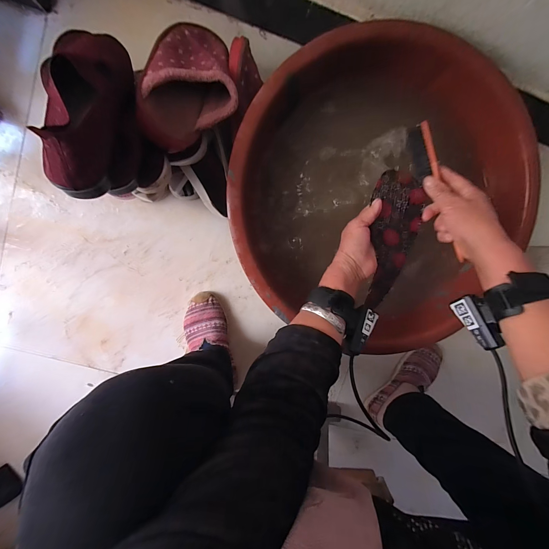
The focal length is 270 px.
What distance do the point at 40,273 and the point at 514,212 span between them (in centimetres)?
91.2

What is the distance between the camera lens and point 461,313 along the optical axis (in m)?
0.343

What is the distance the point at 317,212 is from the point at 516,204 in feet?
1.133

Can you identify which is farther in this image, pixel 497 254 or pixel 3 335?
pixel 3 335

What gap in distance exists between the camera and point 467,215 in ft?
1.070

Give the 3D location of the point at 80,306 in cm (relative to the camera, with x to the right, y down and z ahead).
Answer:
(-40.9, 6.6, 55.8)

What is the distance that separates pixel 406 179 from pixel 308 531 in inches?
17.01

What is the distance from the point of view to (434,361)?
24.26 inches

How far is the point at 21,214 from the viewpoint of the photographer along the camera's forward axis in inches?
21.23

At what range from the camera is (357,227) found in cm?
38.0

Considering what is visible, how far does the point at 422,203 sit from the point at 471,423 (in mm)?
489

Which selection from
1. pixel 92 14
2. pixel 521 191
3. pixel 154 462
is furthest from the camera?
pixel 92 14

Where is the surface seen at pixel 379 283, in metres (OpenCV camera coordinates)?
(0.165, 0.014, 0.416)

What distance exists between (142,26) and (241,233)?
18.42 inches

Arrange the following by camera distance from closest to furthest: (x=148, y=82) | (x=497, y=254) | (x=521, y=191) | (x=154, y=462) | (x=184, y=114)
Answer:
1. (x=154, y=462)
2. (x=497, y=254)
3. (x=148, y=82)
4. (x=184, y=114)
5. (x=521, y=191)

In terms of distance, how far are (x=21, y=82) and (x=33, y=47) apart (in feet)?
0.231

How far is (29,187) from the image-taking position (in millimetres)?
533

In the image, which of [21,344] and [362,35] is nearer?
[362,35]

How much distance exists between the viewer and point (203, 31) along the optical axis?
17.80 inches

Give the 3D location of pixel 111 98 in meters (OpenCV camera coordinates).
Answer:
(-0.198, -0.213, 0.322)

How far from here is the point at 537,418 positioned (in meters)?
0.253

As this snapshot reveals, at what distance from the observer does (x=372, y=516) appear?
0.200 metres

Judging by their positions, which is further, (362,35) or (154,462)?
(362,35)
